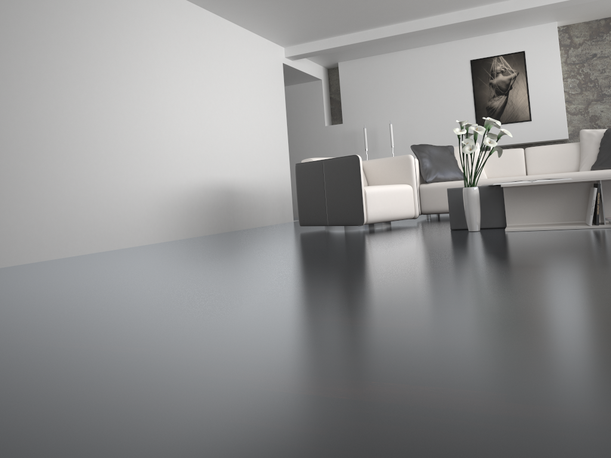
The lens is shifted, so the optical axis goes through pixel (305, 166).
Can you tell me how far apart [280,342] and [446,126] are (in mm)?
7101

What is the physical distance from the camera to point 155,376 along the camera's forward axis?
1.00 metres

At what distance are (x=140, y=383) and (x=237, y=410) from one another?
0.83 feet

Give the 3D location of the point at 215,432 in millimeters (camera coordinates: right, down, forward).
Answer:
(-127, 374, 737)

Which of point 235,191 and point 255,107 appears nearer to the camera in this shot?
point 235,191

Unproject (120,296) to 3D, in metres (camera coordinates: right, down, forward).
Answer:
(-0.70, 0.49, 1.98)

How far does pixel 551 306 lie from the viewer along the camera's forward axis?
134 cm

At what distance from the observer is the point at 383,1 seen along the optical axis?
603cm

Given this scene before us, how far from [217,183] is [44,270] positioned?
109 inches

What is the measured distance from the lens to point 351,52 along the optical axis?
8.10m

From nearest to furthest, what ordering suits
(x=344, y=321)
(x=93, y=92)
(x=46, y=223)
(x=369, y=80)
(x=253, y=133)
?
(x=344, y=321) < (x=46, y=223) < (x=93, y=92) < (x=253, y=133) < (x=369, y=80)

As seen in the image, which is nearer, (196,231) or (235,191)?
(196,231)

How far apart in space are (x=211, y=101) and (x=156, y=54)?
3.04 ft

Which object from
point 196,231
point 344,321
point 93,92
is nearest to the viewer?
point 344,321

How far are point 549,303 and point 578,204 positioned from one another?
2533mm

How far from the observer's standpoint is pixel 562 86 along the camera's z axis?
7208 millimetres

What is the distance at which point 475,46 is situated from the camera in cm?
772

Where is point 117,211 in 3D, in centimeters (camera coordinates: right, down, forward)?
(-159, 38, 444)

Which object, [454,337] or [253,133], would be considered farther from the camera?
[253,133]

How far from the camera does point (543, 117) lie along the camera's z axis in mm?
7302

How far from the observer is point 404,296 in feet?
5.22

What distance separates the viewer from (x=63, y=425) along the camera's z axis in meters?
0.80

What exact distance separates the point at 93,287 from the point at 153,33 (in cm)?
336
